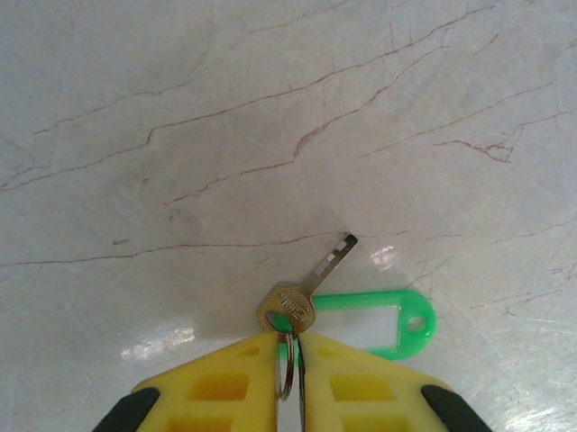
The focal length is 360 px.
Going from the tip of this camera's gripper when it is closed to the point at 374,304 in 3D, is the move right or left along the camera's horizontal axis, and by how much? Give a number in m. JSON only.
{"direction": "right", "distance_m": 0.025}

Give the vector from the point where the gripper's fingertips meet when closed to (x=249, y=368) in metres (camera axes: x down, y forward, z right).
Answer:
(-0.005, -0.022, -0.009)

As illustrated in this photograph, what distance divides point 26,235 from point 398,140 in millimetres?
96

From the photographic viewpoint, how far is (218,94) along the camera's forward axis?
0.269 ft

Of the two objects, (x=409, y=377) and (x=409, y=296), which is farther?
(x=409, y=296)

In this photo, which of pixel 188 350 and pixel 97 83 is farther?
pixel 188 350

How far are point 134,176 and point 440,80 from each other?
78 mm

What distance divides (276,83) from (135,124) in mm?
34

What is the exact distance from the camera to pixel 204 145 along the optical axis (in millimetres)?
85

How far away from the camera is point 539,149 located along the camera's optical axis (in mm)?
95

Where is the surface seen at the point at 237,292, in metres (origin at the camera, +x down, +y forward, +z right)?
(0.021, 0.097, -0.013)

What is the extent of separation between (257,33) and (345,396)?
80mm

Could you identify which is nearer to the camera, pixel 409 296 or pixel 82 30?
pixel 82 30

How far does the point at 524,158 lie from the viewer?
0.095 metres

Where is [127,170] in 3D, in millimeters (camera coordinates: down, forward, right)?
(-11, 85, -38)

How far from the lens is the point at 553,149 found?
9.5 cm

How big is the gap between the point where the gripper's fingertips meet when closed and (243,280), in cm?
2.2

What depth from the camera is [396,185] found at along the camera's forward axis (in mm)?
93

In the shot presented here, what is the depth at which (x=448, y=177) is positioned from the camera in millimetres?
94

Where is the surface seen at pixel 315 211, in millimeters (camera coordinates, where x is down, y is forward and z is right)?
(-1, 93, 8)

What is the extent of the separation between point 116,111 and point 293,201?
0.047 m

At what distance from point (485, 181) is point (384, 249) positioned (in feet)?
0.108

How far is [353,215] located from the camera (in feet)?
0.310

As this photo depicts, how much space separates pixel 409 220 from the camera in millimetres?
97

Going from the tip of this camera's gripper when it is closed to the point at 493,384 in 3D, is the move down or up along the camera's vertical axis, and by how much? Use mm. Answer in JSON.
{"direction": "down", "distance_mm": 21}
